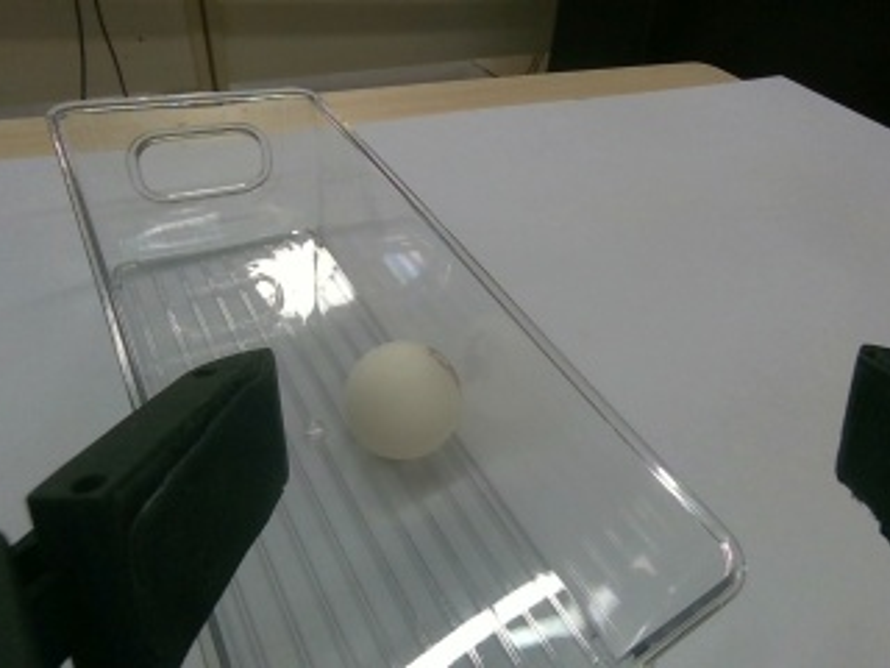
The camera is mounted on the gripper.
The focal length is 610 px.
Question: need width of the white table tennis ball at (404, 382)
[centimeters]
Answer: 3.8 centimeters

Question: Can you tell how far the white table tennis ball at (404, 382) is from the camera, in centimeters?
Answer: 19.8 centimeters

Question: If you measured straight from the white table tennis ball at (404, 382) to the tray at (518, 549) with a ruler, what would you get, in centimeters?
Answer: 6.8 centimeters

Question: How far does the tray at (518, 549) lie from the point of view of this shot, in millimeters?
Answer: 202 millimeters

